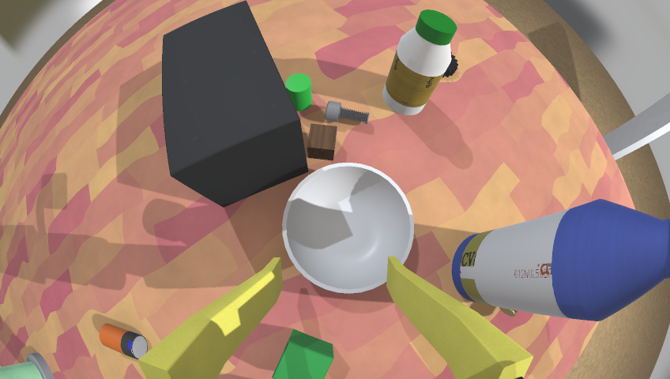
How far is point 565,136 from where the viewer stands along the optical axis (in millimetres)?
249

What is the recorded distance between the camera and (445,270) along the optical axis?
196mm

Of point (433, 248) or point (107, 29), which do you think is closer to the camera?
point (433, 248)

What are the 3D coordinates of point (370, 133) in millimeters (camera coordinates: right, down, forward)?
(34, -53, 229)

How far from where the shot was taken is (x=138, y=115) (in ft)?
0.74

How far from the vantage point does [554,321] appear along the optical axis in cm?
17.9

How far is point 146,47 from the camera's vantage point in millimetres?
261

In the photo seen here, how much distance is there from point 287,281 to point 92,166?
0.29 m

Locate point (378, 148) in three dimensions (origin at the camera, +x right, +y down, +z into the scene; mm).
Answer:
(40, -38, 225)

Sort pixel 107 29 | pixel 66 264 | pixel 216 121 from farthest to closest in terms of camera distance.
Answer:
pixel 107 29
pixel 66 264
pixel 216 121

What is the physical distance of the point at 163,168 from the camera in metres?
0.21

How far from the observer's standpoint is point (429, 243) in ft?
0.66

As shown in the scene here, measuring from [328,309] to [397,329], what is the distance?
6.2 cm

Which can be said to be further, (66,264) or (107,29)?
(107,29)

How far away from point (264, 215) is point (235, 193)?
3.1cm

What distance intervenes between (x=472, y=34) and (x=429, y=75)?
0.756 ft

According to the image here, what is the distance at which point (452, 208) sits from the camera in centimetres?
21.2
